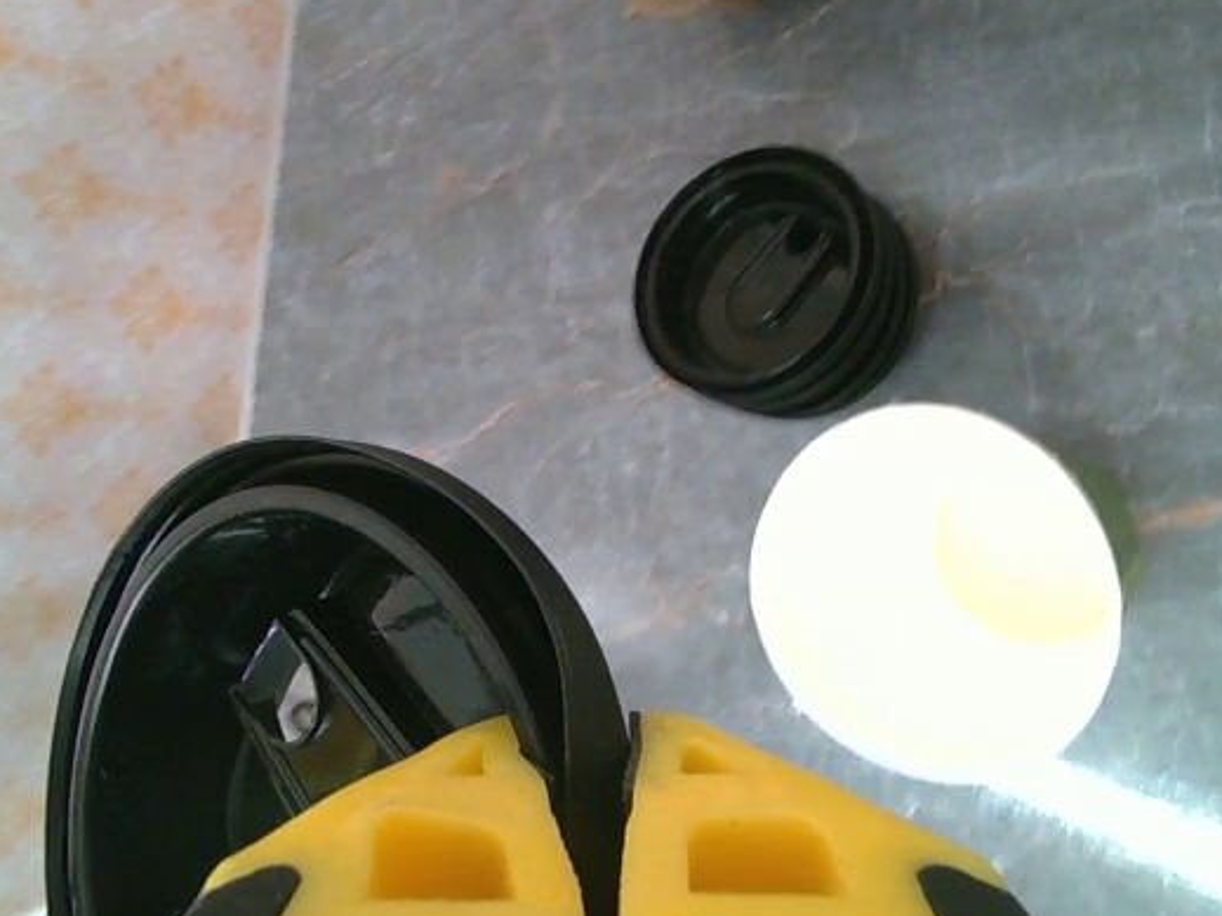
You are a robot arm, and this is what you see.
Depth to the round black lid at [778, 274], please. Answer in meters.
0.320 meters
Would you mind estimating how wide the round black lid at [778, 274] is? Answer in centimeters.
9.7 centimeters
